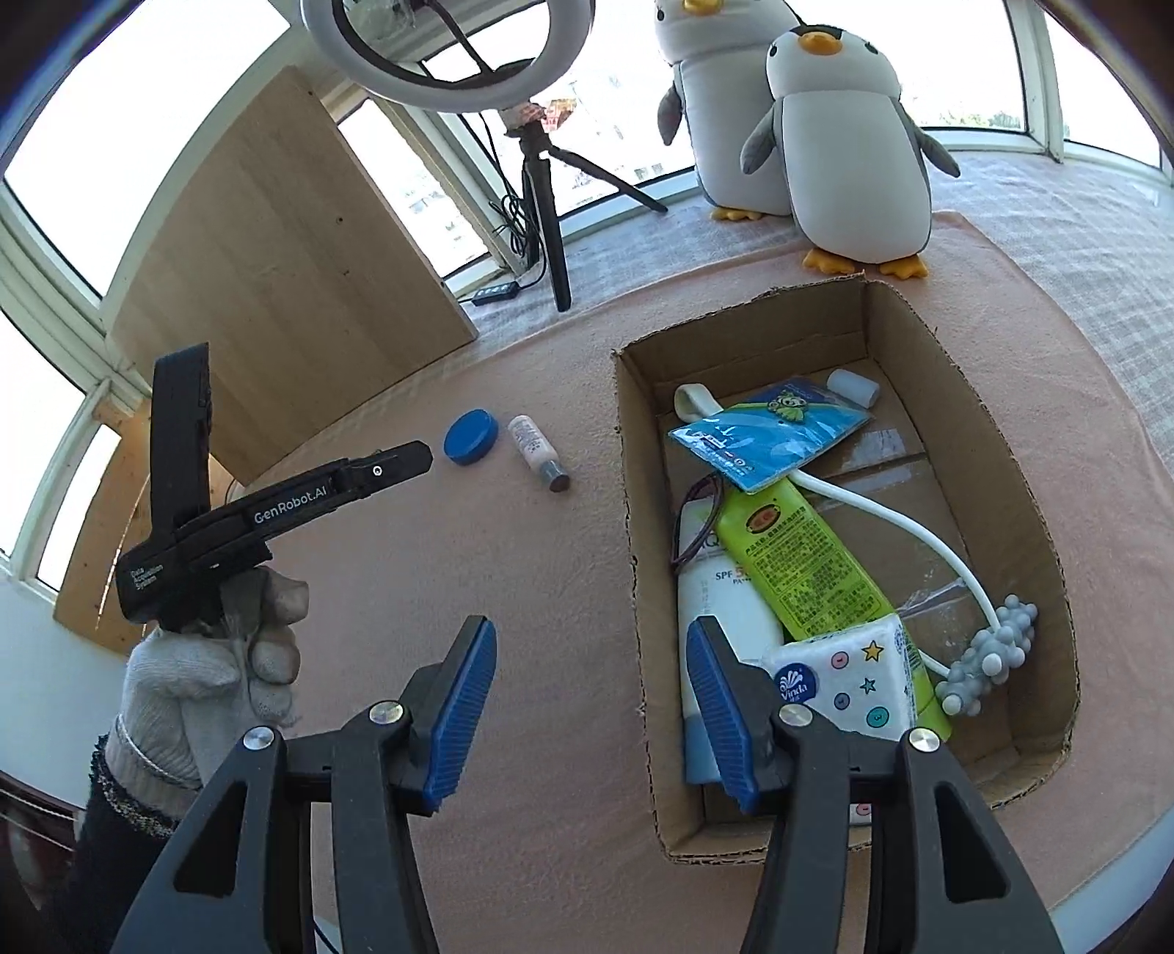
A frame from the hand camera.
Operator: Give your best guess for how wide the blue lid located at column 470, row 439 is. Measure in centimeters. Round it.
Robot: To fit around the blue lid located at column 470, row 439, the fingers should spread 5 centimeters.
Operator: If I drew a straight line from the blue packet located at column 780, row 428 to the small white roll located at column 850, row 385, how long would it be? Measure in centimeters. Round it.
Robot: The distance separating the blue packet located at column 780, row 428 and the small white roll located at column 850, row 385 is roughly 6 centimeters.
